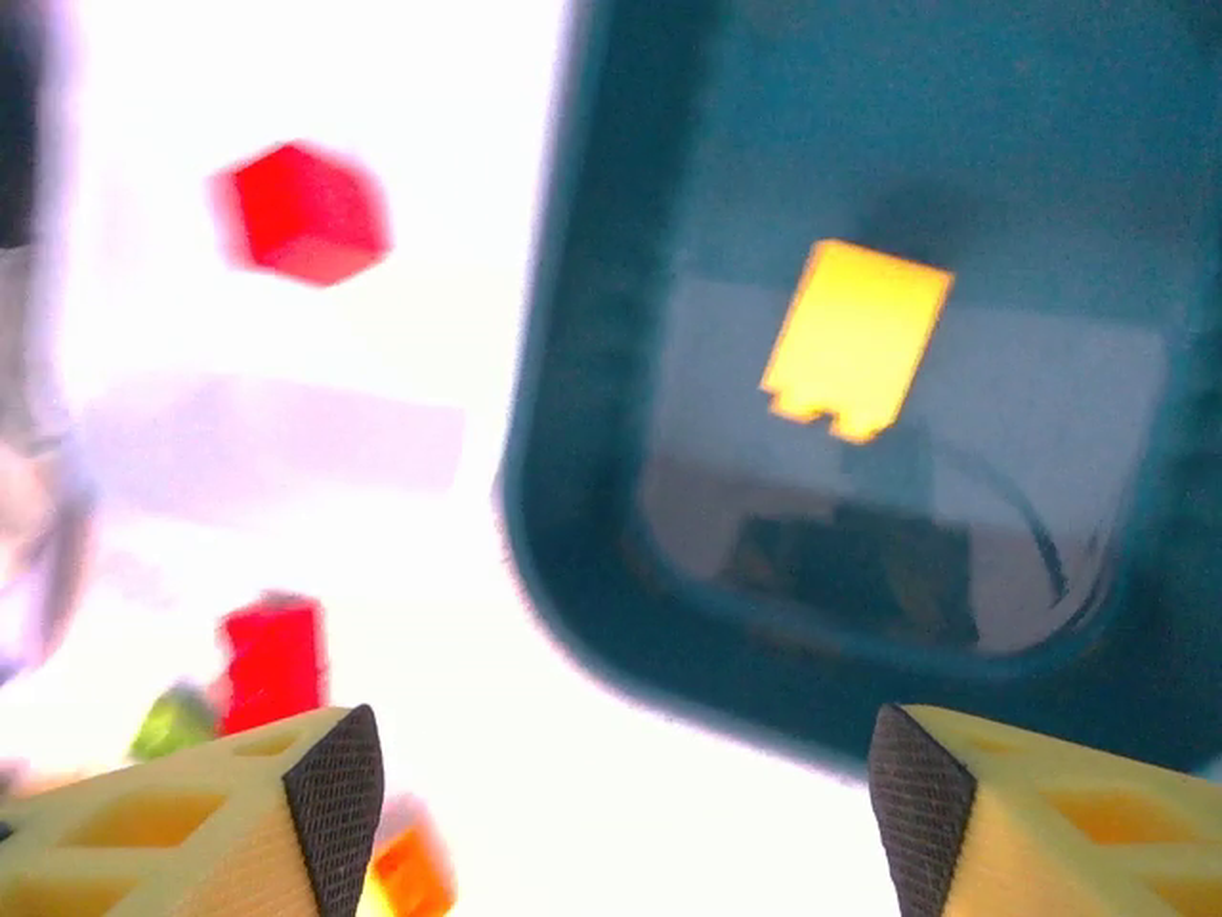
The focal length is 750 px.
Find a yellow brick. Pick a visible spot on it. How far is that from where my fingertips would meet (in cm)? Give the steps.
Where the fingertips would meet: pixel (624, 744), depth ≈ 9.3 cm
Yellow brick: pixel (856, 339), depth ≈ 18.2 cm
Forward = object depth - fingertip depth = 18.2 - 9.3 = 8.9 cm
Right of the fingertips ≈ 5.8 cm
Down from the fingertips ≈ -6.6 cm
Distance = sqrt(forward^2 + right^2 + down^2) = sqrt(8.9^2 + 5.8^2 + (-6.6)^2) = 12.5 cm
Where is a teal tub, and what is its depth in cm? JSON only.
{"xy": [629, 383], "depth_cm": 22.9}
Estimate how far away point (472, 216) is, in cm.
25.7
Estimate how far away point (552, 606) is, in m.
0.179
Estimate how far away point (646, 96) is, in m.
0.204
